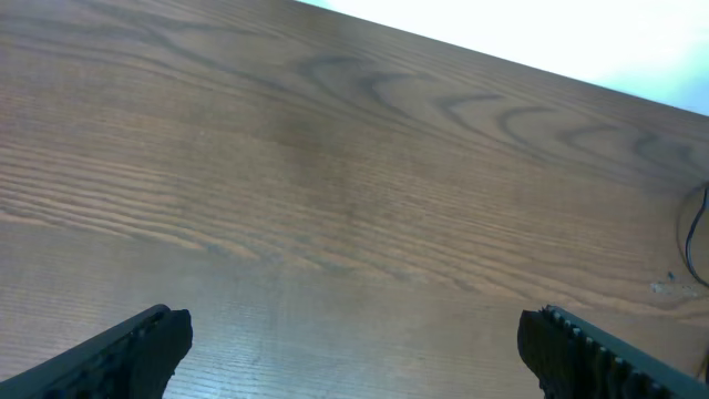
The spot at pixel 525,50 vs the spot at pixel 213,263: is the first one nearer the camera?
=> No
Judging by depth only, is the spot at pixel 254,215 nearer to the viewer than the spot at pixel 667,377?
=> No
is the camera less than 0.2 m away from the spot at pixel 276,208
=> No
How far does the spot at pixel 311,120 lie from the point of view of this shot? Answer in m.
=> Approx. 0.462 m
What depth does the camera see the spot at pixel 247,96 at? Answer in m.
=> Approx. 0.451 m
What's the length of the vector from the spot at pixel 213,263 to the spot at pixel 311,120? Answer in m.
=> Approx. 0.210 m
